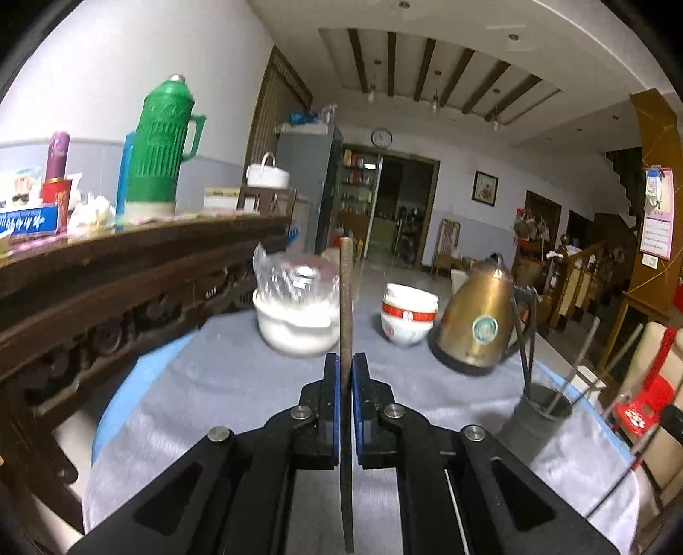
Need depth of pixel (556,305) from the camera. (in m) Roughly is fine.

2.28

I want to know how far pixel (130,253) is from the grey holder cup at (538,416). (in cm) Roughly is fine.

55

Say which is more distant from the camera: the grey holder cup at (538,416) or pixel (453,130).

pixel (453,130)

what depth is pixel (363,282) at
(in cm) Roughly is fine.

319

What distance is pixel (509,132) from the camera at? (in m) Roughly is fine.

2.92

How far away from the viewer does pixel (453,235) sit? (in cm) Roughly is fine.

409

